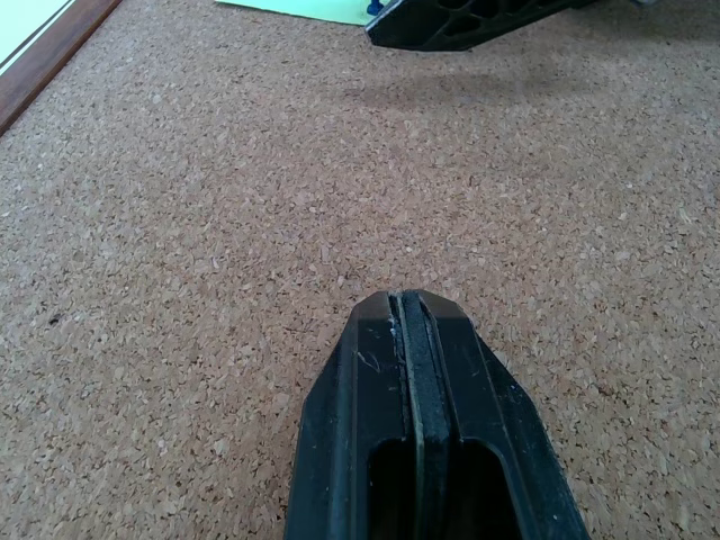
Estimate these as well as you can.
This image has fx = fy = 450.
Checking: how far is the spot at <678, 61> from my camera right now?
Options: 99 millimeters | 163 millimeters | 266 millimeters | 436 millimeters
163 millimeters
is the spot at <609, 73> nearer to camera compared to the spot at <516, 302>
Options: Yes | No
No
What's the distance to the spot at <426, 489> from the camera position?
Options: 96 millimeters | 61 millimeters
61 millimeters
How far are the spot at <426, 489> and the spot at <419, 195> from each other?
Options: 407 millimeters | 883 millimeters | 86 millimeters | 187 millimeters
86 millimeters
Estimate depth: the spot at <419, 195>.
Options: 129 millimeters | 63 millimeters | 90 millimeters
129 millimeters
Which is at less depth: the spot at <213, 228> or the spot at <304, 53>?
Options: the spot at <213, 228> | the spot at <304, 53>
the spot at <213, 228>
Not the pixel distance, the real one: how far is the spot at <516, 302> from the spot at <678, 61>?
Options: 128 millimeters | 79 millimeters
128 millimeters
